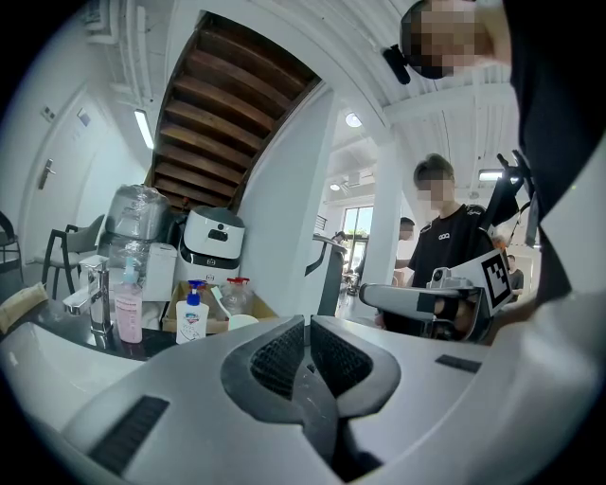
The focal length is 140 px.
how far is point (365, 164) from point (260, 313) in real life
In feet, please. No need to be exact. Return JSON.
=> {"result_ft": 17}
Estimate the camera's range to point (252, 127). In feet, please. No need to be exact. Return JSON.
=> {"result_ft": 4}
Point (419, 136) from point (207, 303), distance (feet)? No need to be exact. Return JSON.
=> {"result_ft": 9}
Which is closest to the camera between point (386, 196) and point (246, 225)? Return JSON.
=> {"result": "point (386, 196)"}
